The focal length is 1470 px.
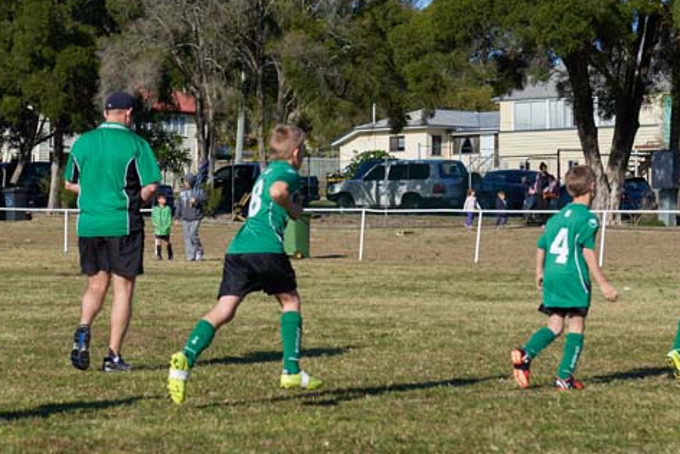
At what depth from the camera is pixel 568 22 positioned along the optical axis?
116 feet

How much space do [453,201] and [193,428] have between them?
3520 cm

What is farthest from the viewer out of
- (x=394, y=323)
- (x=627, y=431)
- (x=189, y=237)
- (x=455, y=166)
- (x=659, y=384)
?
(x=455, y=166)

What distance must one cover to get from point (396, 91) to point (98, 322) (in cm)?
3041

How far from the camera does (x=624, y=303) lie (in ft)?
64.0

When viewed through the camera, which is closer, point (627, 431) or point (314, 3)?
point (627, 431)

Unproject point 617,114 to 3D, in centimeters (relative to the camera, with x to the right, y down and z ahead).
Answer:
(739, -300, 3942)

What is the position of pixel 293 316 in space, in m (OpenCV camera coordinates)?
(-0.31, 0.58, 9.53)

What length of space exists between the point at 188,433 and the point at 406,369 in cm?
350

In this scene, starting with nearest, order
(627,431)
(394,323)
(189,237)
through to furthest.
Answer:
(627,431)
(394,323)
(189,237)

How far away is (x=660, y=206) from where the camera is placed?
4210 cm

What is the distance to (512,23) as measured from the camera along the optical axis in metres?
36.1

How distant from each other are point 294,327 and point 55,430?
211 centimetres

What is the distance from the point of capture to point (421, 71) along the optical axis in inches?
1480

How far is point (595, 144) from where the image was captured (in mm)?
39248

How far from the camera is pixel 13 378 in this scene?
33.6ft

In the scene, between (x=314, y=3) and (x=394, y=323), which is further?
(x=314, y=3)

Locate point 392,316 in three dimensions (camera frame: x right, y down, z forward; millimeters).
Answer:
(589, 1004, 16524)

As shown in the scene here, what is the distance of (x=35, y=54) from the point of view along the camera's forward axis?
49826 mm

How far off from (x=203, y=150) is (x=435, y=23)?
1186 cm

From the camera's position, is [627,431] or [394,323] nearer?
[627,431]

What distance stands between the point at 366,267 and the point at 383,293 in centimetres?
703

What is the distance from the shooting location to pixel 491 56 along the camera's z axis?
3759 centimetres
